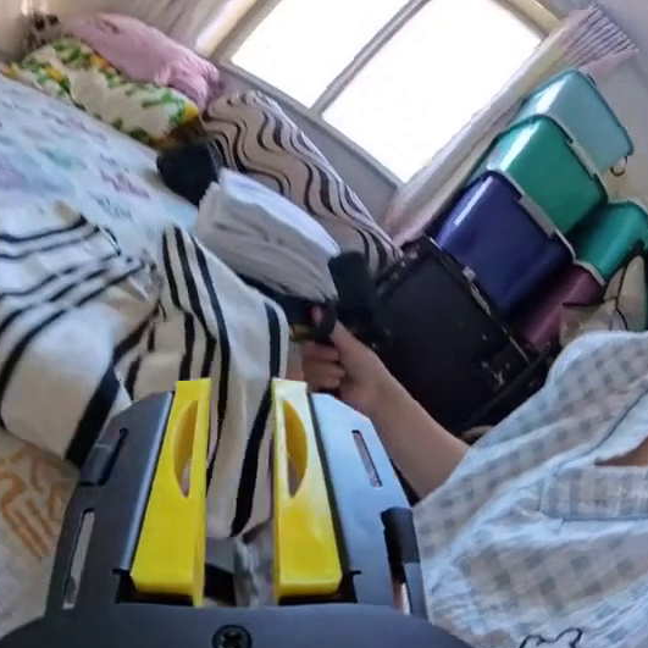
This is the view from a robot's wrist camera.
Estimate the camera's range to the black garment near (188,166). 0.765 metres
How far does pixel (453,269) sit from the black garment near (188,166)? 0.799 metres
Is pixel (140,183) further back in the scene than pixel (332,555)? yes
Give the depth of pixel (238,155) relative to the camera. 1.167 metres
